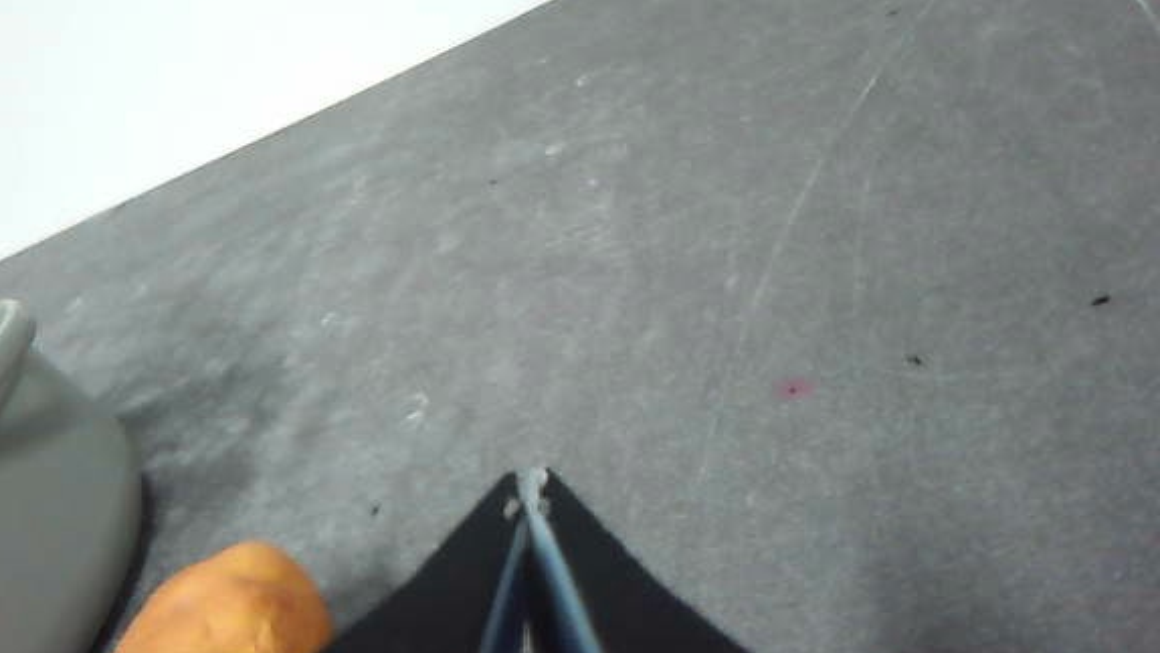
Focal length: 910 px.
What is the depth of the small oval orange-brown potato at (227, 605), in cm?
23.2
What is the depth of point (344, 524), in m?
0.344
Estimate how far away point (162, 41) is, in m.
0.778
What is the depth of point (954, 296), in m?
0.288
